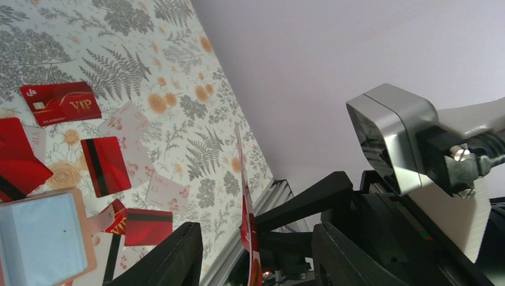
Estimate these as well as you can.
Input: If the pale card near [167, 196] were pushed directly toward the centre of the photo, which way would it move in the image, left or right?
Output: right
Input: Panning which way, left or right, would be a mistake if you want the pale card near [167, 196] centred in the shot?
Output: right
